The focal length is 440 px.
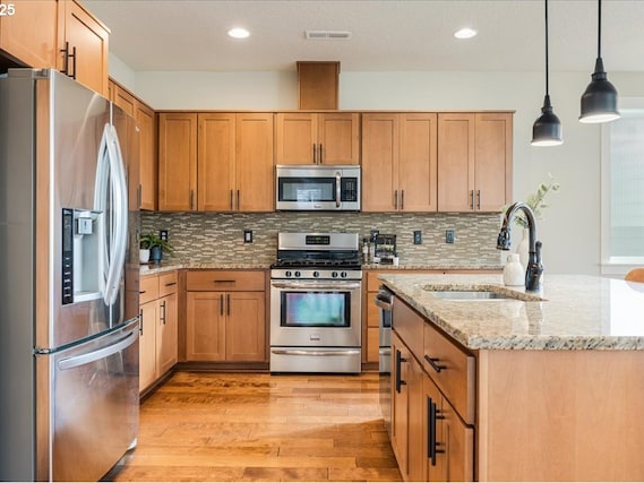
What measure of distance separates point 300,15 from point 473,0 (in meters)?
1.20

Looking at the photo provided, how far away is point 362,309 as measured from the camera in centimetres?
383

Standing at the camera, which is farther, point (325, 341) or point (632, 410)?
point (325, 341)

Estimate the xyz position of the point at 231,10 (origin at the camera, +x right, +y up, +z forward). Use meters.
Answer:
(-0.64, 1.63, 3.13)

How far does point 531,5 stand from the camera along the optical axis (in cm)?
302

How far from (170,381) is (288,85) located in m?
2.91

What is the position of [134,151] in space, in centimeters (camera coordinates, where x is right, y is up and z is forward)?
(-98, 47, 231)

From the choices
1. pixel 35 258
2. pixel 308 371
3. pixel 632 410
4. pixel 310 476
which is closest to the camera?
pixel 632 410

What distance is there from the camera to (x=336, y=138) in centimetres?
401

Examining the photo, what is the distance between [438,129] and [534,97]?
1.14m

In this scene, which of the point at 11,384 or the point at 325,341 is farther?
the point at 325,341

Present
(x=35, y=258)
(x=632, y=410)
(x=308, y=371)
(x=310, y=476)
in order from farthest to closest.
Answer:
(x=308, y=371) > (x=310, y=476) > (x=35, y=258) > (x=632, y=410)

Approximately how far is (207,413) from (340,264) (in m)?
1.66

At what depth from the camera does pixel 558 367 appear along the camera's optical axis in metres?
1.00

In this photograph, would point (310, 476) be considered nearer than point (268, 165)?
Yes

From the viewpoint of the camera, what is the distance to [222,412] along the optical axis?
2.92 metres

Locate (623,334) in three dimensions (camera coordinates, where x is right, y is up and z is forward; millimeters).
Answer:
(674, -208, 987)

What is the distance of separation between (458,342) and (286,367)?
285 centimetres

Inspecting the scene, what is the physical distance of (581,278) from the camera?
2448 millimetres

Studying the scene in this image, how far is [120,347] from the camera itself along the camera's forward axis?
209 cm

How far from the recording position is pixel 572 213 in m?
4.36

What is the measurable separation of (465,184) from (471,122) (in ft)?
1.85

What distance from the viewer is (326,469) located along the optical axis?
218 centimetres
